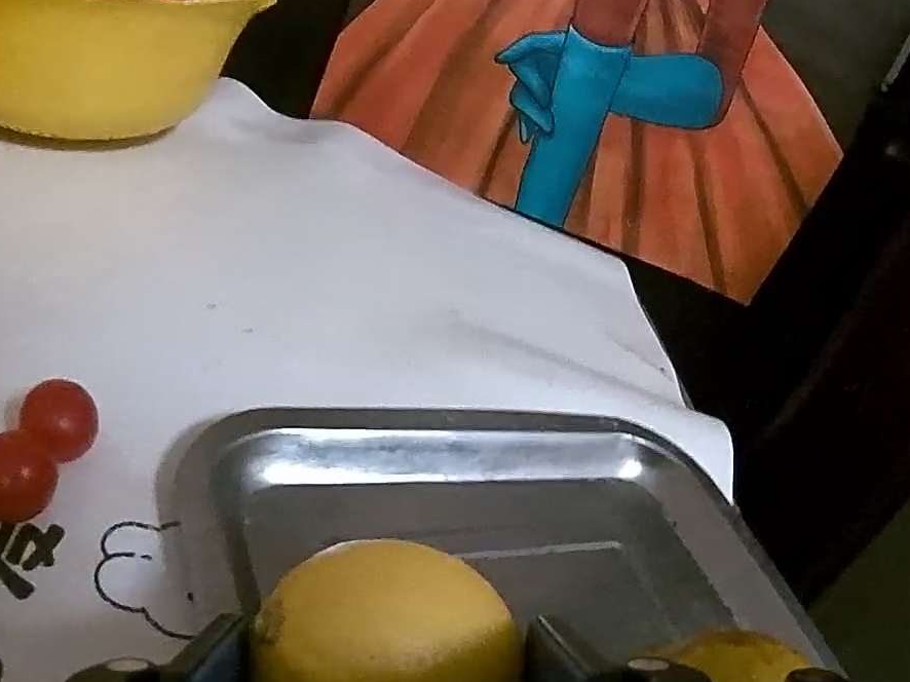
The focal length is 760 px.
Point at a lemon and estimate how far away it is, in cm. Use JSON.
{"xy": [387, 675], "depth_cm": 12.9}
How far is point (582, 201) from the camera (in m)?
0.814
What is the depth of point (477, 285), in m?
0.411
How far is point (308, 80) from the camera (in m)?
0.720
